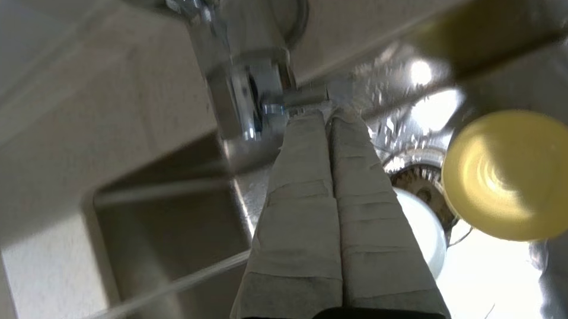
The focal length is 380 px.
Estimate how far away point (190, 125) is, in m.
0.302
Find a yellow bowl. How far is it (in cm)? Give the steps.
Location: (516, 168)
Opposite edges: (518, 110), (518, 240)
Size in the image = 240 - 110 = 130 px
True size ≈ 11.9 cm
Depth = focal length × true size / size in the image = 380 × 11.9 / 130 = 34.8 cm
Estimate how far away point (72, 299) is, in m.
0.382
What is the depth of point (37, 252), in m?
0.404
